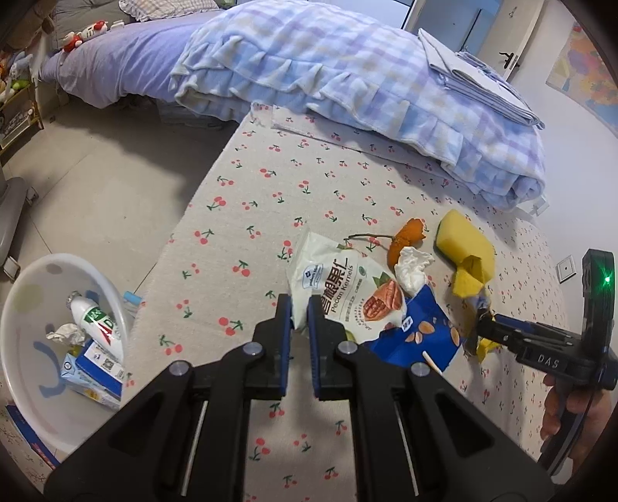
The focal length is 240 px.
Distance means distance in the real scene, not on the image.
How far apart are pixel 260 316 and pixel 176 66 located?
438mm

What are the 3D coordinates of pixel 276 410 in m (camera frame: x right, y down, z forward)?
(-0.015, 0.111, 0.129)

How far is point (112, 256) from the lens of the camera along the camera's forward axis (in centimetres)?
43.6

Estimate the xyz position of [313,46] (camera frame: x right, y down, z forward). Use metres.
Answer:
(0.021, -0.288, 0.260)

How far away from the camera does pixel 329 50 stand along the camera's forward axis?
0.842 ft

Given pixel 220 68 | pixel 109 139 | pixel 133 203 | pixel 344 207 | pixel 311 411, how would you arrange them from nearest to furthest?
pixel 311 411 < pixel 344 207 < pixel 220 68 < pixel 133 203 < pixel 109 139

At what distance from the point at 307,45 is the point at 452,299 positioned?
38.6 centimetres

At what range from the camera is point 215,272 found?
171 mm

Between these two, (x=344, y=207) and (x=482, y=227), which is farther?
(x=482, y=227)

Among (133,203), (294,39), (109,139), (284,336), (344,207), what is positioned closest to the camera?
(284,336)

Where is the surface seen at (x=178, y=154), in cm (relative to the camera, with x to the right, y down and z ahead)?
(-38.5, -28.1, 64.8)

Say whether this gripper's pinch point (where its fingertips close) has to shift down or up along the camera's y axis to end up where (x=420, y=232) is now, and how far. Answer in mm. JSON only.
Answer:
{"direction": "up", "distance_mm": 45}

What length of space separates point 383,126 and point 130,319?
0.343 meters

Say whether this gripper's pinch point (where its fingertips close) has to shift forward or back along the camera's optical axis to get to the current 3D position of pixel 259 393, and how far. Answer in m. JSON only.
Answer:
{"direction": "back", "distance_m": 0.067}

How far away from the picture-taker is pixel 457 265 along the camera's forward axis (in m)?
0.228

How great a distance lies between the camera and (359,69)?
0.832 feet

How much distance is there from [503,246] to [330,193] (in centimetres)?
32.6

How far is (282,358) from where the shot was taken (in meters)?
0.075

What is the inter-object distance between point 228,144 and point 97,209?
0.533 meters

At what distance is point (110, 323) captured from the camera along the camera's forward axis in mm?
180

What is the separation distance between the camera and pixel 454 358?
0.176 m

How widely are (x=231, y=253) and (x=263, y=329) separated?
0.104m

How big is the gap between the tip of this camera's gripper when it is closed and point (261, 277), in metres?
0.057

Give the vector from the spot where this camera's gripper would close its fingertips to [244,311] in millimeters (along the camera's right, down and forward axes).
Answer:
(-39, 14, 30)

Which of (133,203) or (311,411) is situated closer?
(311,411)

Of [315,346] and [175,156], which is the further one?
[175,156]

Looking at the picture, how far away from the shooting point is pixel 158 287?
0.152 meters
